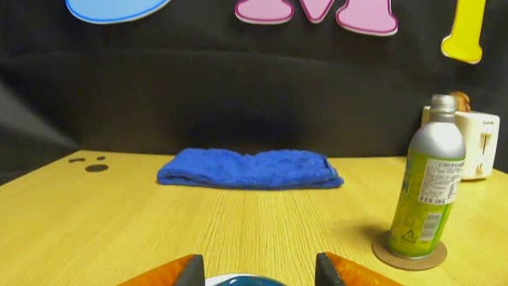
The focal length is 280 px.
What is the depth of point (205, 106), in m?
0.62
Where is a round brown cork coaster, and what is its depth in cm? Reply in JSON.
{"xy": [412, 264], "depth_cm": 22.7}
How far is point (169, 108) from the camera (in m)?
0.61
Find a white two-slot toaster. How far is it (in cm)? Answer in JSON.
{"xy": [479, 143], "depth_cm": 48.3}
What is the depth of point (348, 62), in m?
0.60
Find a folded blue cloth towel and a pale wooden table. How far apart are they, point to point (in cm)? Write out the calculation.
Folded blue cloth towel: at (250, 169), depth ≈ 54.0 cm
Pale wooden table: at (58, 232), depth ≈ 25.3 cm
Offset across the image ≈ 24.3 cm
Depth offset = 54.0 - 25.3 = 28.7 cm
Straight-line distance = √(offset across the image² + depth offset²) = √(24.3² + 28.7²) = 37.6 cm
